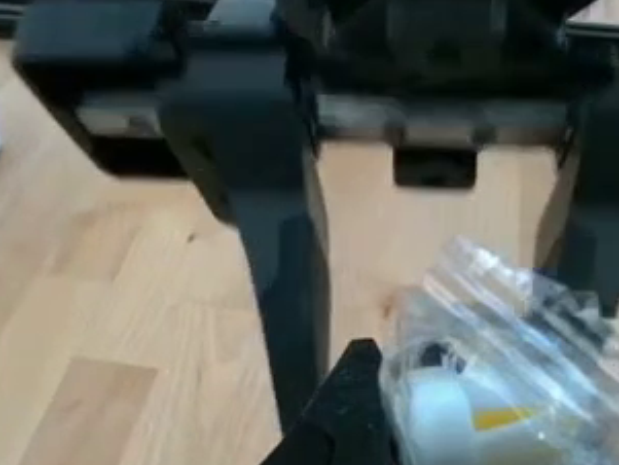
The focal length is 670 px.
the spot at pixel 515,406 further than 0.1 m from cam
No.
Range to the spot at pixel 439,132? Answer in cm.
15.0 cm.
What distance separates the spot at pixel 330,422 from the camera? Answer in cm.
Approximately 7.6 cm.
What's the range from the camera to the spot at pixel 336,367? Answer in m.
Around 0.094 m.
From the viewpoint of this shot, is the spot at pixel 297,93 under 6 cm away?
No.
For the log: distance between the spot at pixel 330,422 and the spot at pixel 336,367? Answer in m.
~0.019 m
